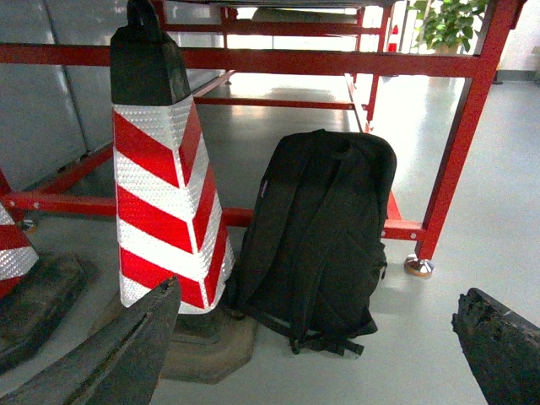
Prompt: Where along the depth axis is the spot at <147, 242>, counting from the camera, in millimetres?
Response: It's about 630 millimetres away.

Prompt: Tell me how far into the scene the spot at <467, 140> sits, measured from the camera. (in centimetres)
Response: It's roughly 73.8 centimetres from the lens.

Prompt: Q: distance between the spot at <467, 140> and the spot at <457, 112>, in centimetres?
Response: Close to 6.6 centimetres.

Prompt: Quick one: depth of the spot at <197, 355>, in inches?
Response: 27.5 inches.

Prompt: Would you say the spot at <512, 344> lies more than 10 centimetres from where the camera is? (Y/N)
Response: N

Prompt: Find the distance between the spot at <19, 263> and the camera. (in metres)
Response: The spot at <19, 263> sits about 0.771 metres away.

